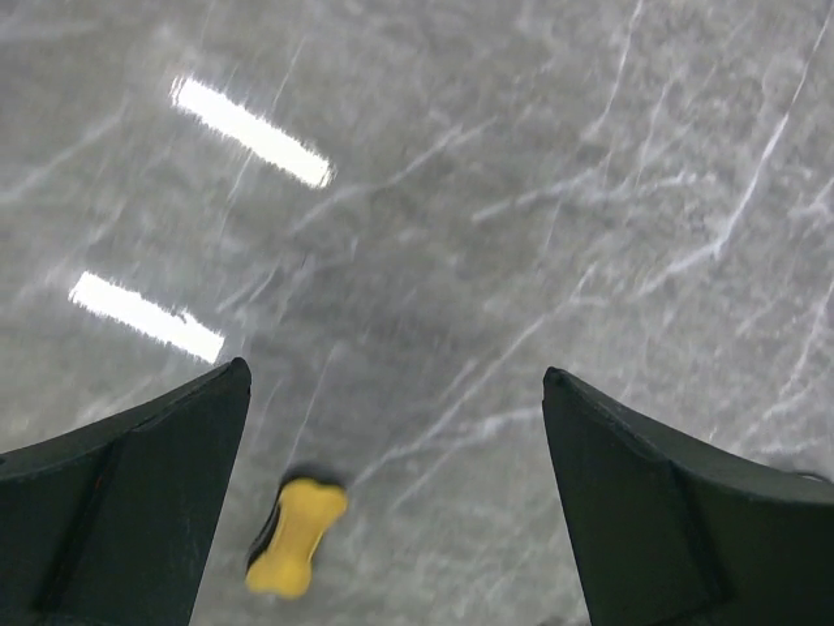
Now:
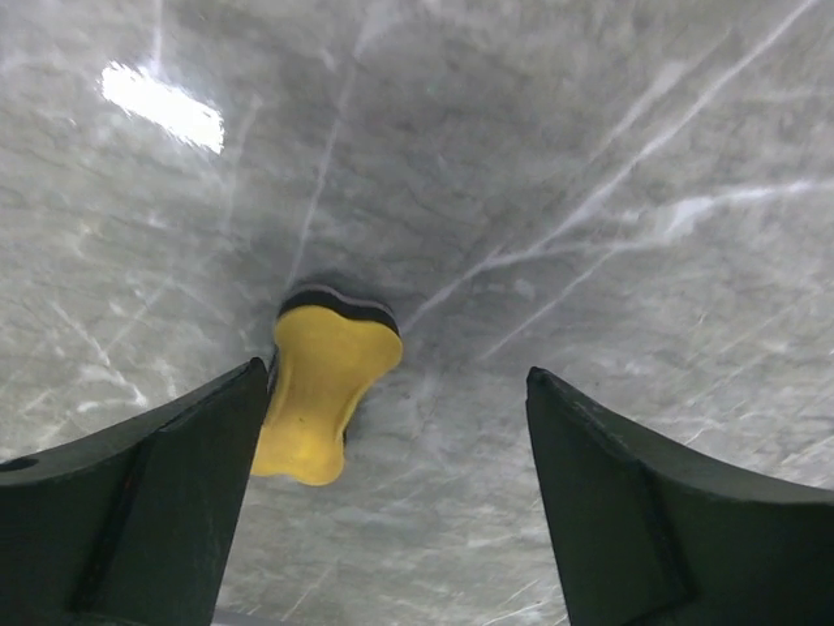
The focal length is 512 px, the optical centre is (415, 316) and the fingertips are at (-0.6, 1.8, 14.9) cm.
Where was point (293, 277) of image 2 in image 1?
[289, 463]
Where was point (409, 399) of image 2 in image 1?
[349, 538]
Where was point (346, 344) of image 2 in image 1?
[316, 502]
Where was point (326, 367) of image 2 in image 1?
[304, 517]
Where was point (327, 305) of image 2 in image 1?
[310, 478]
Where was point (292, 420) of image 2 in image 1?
[281, 551]
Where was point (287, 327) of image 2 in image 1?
[286, 493]
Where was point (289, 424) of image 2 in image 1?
[279, 554]
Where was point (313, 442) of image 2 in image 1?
[293, 565]
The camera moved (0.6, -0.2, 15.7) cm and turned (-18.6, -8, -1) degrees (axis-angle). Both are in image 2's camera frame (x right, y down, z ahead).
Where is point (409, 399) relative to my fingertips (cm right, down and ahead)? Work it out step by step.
Match in image 1: (349, 538)
Lens distortion: small
Without the rotation = (349, 538) rotated by (18.6, 8, 1) degrees = (422, 358)
Shift in y = 358 - 399 = -41 px
Pixels from centre = 358 - 316 = 42 px
Depth = (focal length * move down - pixels from centre * move ahead) / shift = (512 * (-0.2) - 42 * 15.7) / (-41) = (-102.4 - 659.4) / (-41) = -761.8 / (-41) = 18.6 cm
Right of the camera = (x - centre x) * depth / focal length = (409 - 415) * 18.6 / 512 = -0.2 cm
Down from the camera = (y - centre y) * depth / focal length = (399 - 316) * 18.6 / 512 = 3.0 cm
From the fingertips = (right, down, depth) - fingertips = (-0.2, 3.0, 18.6) - (-0.6, 1.8, 14.9) = (0.4, 1.2, 3.7) cm
Would closing now pinch that exact spot? no
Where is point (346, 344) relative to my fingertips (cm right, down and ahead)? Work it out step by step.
Match in image 1: (316, 502)
Lens distortion: small
Without the rotation = (316, 502) rotated by (18.6, 8, 1) degrees = (391, 325)
Shift in x = 391 - 346 = 45 px
Pixels from centre = 391 - 415 = -24 px
Depth = (focal length * move right - pixels from centre * move ahead) / shift = (512 * 0.6 - (-24) * 15.7) / 45 = (307.2 - (-376.8)) / 45 = 684 / 45 = 15.2 cm
Right of the camera = (x - centre x) * depth / focal length = (346 - 415) * 15.2 / 512 = -2.0 cm
Down from the camera = (y - centre y) * depth / focal length = (344 - 316) * 15.2 / 512 = 0.8 cm
From the fingertips = (right, down, depth) - fingertips = (-2.0, 0.8, 15.2) - (-0.6, 1.8, 14.9) = (-1.4, -1.0, 0.3) cm
Would closing now pinch that exact spot? maybe
